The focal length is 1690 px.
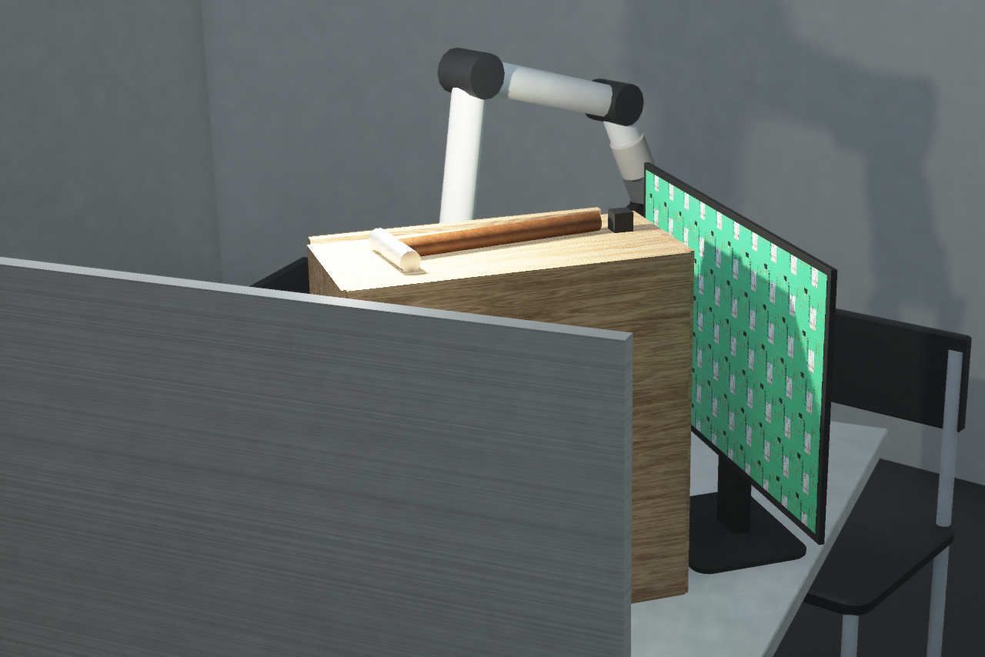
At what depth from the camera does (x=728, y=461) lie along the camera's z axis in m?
2.302

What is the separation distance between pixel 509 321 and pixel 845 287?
337.6 cm

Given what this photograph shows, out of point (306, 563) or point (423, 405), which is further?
point (306, 563)

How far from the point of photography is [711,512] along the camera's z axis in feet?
7.890

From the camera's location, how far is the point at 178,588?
65.63 inches

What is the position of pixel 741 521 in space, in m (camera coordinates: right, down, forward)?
(0.345, 0.268, 2.336)

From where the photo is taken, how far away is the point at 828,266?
196.6 centimetres

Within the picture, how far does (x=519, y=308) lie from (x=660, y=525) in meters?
0.364

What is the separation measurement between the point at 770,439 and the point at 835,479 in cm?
40.5

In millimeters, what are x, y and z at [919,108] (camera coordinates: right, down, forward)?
(1111, -571, 4385)

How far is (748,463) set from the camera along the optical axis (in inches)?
88.11

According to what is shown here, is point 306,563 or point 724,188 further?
point 724,188

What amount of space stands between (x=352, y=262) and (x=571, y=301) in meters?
0.267

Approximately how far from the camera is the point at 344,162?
578.0cm

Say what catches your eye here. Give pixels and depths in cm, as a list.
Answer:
- hammer [478,238]: 206.4 cm

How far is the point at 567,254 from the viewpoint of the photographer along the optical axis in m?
2.049

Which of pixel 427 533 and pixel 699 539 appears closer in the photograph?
pixel 427 533

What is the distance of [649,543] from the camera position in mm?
2158
